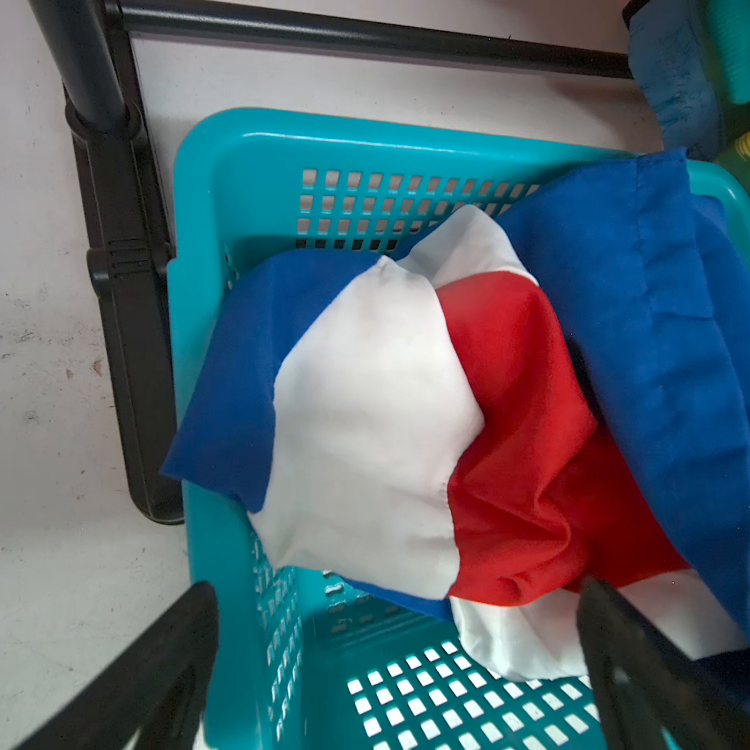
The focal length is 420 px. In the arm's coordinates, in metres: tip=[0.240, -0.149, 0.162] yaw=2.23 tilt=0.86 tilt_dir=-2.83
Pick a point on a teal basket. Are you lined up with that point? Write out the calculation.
Teal basket: pixel (343, 673)
Where the gripper would land, going straight down: (337, 577)
Error right in the image: about 0.025 m
Error up in the image: about -0.051 m
Image right, in the arm's axes = (cos(yaw), sin(yaw)) = (cos(2.23), sin(2.23)) = (-0.612, 0.790)
Image up, in the arm's axes = (-sin(yaw), cos(yaw)) = (-0.790, -0.612)
Move = error right * image right + error up * image up = 0.025 * (-0.612, 0.790) + (-0.051) * (-0.790, -0.612) = (0.025, 0.051) m
New position = tip + move = (0.240, -0.149) + (0.025, 0.051) = (0.265, -0.098) m
Distance to move = sqrt(0.025^2 + 0.051^2) = 0.057 m
Lined up (within 0.02 m)? 0.057 >= 0.02, so no
